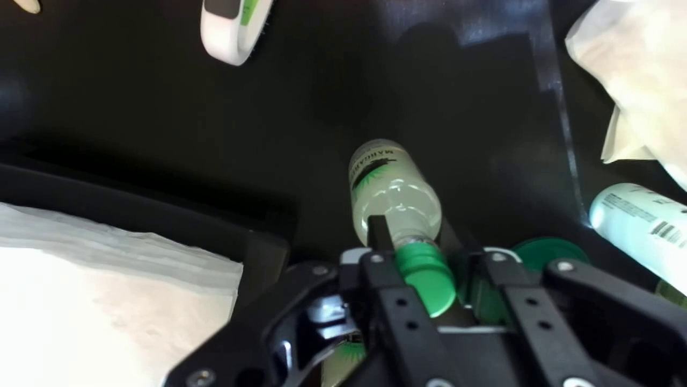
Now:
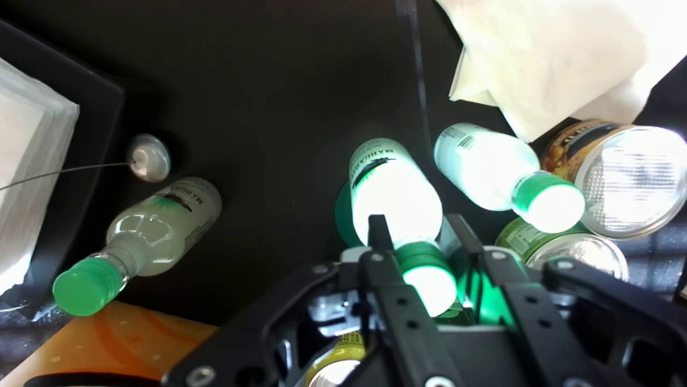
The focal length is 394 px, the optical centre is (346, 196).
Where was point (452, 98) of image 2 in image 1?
[606, 161]
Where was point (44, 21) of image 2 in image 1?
[173, 173]
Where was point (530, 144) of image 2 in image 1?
out of view
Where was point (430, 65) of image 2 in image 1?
[580, 132]
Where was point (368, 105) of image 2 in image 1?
[516, 184]
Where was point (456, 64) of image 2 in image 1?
[607, 125]
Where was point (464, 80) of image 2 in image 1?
[621, 142]
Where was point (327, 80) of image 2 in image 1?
[470, 169]
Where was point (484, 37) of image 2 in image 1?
[642, 97]
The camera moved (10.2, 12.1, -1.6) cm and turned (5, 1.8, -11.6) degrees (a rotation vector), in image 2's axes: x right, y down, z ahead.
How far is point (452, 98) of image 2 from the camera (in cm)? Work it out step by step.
Same point in image 1: (606, 161)
Lens distortion: small
With the camera's turn undone = (606, 161) rotated by (-5, -1.8, 11.6) degrees = (587, 246)
Parallax in y = 246 - 98 = 148 px
Pixels from centre = 246 - 196 = 50 px
Depth = (focal length * move down - pixels from centre * move ahead) / parallax = (394 * 12.1 - 50 * (-1.6)) / 148 = (4767.4 - (-80)) / 148 = 4847.4 / 148 = 32.8 cm
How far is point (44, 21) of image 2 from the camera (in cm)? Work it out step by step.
Same point in image 1: (173, 173)
Lens distortion: small
With the camera's turn undone = (173, 173) rotated by (-5, -1.8, 11.6) degrees = (164, 171)
Parallax in y = 171 - 21 = 150 px
Pixels from centre = 171 - 196 = -25 px
Depth = (focal length * move down - pixels from centre * move ahead) / parallax = (394 * 12.1 - (-25) * (-1.6)) / 150 = (4767.4 - 40) / 150 = 4727.4 / 150 = 31.5 cm
